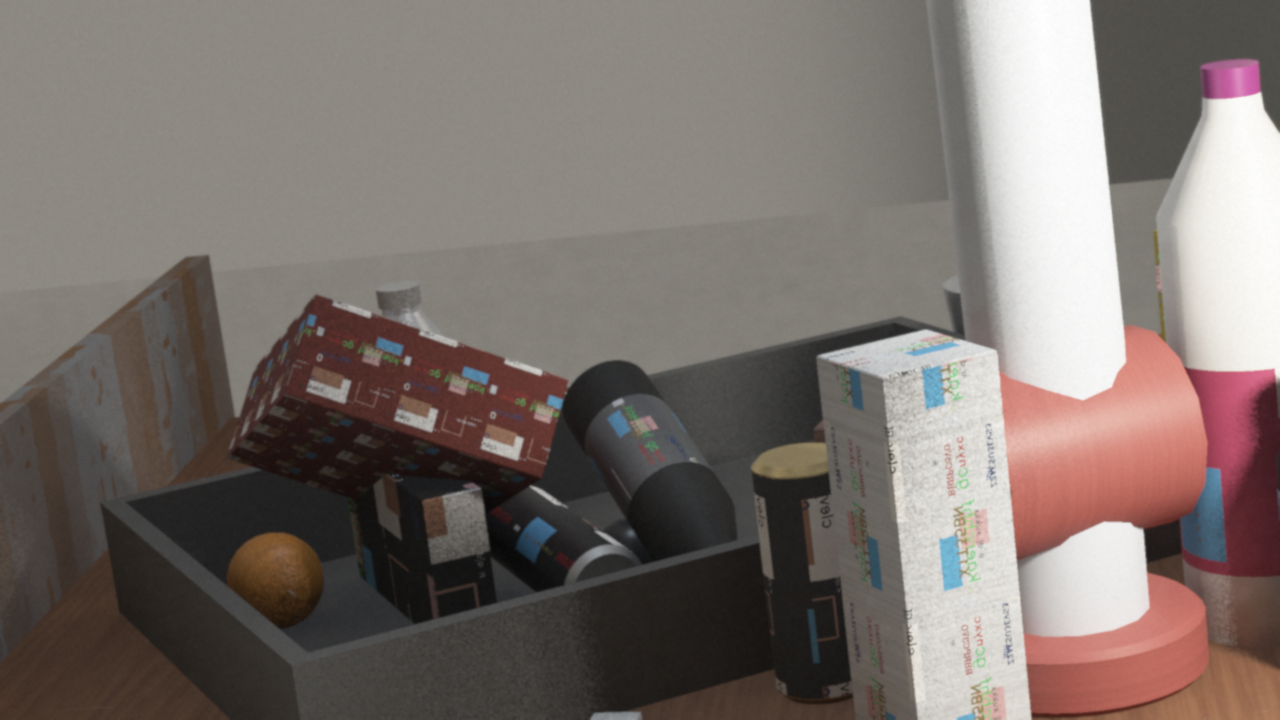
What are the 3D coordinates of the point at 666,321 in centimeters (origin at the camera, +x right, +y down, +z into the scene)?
(5.1, -7.4, 531.5)

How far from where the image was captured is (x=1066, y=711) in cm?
142.3

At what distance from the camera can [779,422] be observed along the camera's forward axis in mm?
1971

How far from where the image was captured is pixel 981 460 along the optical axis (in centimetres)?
135.8

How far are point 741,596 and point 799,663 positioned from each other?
0.067 meters

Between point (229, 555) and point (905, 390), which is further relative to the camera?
point (229, 555)

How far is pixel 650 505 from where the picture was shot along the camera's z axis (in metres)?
1.633

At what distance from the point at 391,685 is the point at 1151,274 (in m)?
3.925

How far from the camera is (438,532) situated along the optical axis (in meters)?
1.622

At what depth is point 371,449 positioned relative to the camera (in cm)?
163.0

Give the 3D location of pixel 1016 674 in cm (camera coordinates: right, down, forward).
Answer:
(18.9, 15.8, 138.8)

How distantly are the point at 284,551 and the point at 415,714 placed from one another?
263mm

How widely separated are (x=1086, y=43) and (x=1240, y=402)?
0.214 m

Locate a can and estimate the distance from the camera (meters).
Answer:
(551, 543), 1.641 meters

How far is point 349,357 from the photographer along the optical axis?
1.574 m

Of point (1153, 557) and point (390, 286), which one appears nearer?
point (1153, 557)

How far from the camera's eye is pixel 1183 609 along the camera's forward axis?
1462 mm

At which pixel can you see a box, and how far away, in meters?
(393, 408), 1.576 meters

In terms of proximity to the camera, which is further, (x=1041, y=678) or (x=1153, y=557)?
(x=1153, y=557)
